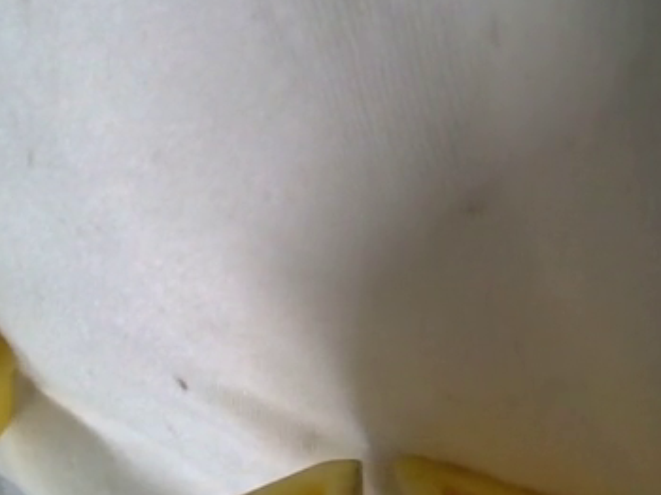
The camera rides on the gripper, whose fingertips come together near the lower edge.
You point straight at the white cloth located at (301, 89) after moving 10 mm left and 48 mm up.
